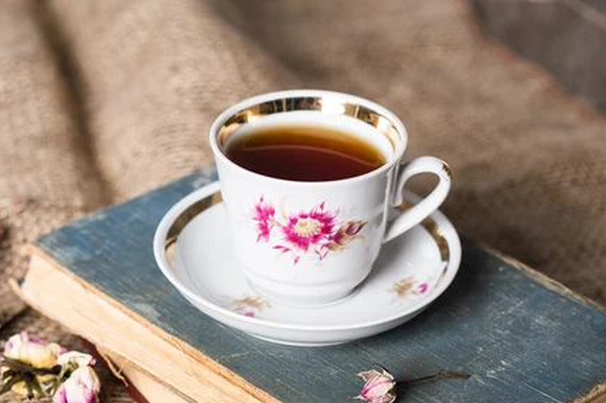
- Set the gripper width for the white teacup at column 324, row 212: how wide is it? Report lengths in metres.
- 0.095 metres
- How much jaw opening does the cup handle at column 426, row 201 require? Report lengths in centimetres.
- 2.3 centimetres
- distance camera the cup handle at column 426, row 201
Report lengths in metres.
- 0.622 metres
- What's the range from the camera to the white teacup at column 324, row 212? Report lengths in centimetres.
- 58.8 centimetres
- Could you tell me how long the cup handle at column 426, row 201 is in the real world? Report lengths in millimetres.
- 44 millimetres
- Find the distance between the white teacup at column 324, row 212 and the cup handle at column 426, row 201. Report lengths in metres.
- 0.062 metres
